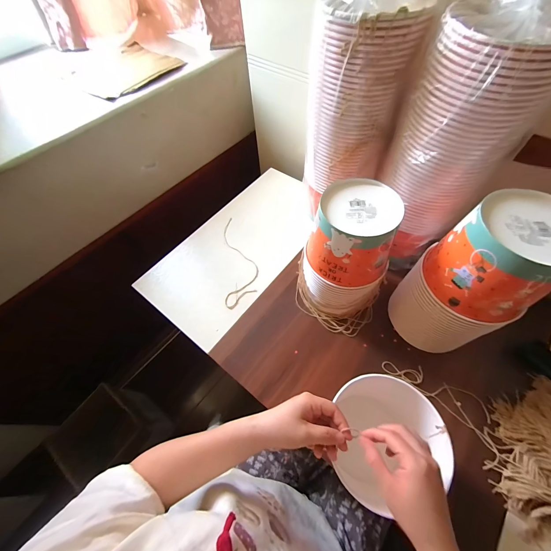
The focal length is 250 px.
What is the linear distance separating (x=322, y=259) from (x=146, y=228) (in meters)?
0.735

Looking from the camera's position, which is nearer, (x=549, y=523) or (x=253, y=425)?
(x=253, y=425)

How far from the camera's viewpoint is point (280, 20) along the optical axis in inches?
27.96

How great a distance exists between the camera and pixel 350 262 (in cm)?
42.8

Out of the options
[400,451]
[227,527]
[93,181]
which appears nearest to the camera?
[227,527]

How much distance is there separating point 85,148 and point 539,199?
942 mm

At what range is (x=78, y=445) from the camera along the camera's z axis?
3.246 feet

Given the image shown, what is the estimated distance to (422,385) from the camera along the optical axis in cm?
50.8

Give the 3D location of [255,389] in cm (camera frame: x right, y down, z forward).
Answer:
(-4.1, 23.1, 51.2)

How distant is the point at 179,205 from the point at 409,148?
2.789ft

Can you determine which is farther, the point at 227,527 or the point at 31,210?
the point at 31,210

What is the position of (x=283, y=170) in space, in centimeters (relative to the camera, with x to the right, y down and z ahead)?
(3.2, -43.1, 103.5)

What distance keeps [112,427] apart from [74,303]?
0.570 m

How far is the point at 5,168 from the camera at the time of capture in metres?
0.532

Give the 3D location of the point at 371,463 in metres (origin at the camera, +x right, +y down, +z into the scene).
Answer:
(0.108, 0.211, 0.282)

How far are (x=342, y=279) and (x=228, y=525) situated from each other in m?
0.366

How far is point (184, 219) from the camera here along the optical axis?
106.4 centimetres

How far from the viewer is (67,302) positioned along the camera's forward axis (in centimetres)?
86.2

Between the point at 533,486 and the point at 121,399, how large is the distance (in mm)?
1289

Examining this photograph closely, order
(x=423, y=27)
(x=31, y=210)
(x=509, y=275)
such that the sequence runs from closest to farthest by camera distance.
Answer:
(x=509, y=275) → (x=423, y=27) → (x=31, y=210)

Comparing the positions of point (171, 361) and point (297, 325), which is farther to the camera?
point (171, 361)

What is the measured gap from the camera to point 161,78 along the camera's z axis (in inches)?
31.84

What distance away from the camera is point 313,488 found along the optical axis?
0.539m
